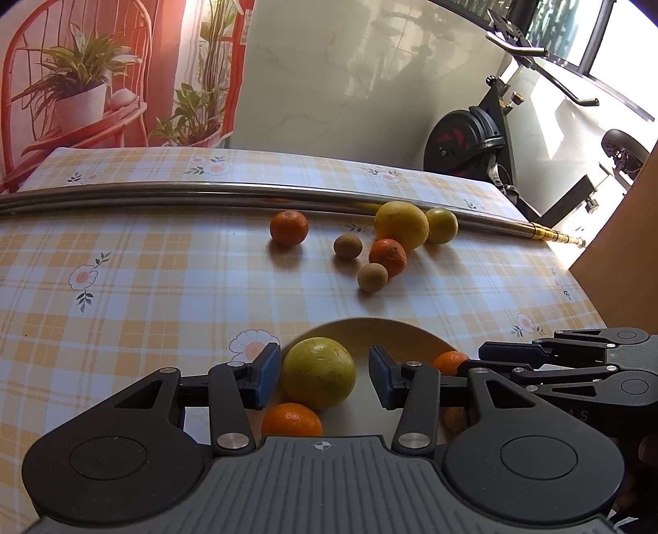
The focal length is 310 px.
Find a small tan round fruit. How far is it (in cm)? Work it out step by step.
Location: (373, 275)
Edges: (357, 278), (388, 278)
Size in the image = 388 - 357 = 31 px
Actual size ≈ 2.9 cm
Depth = focal length * actual size / size in the image = 310 * 2.9 / 31 = 29.0 cm
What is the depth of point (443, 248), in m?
0.37
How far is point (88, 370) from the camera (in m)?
0.17
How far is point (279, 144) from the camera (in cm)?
136.6
